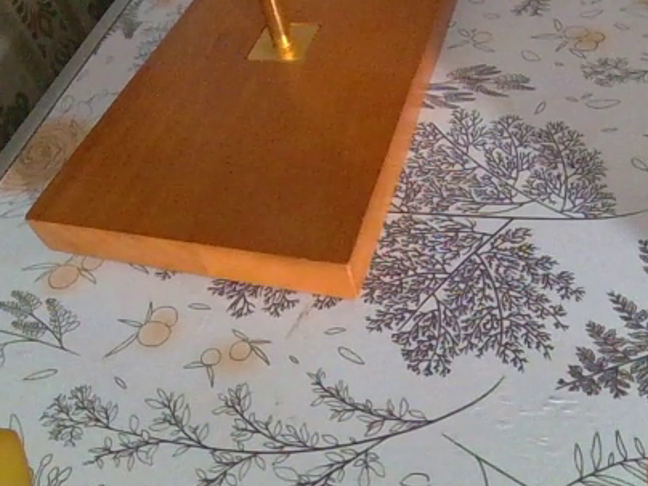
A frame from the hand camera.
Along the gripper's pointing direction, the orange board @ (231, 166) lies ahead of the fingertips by 13 cm.
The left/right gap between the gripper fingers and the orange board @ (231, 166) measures 3 cm to the left.
